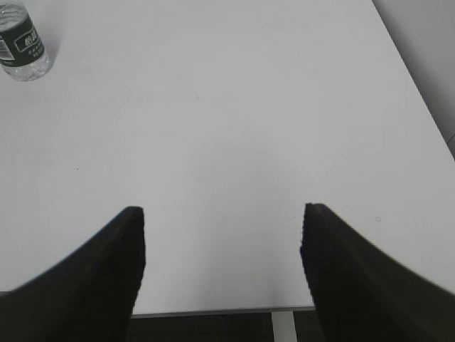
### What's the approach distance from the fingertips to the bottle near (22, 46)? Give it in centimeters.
approximately 35.6 cm

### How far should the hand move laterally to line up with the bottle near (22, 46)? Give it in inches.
9.5 in left

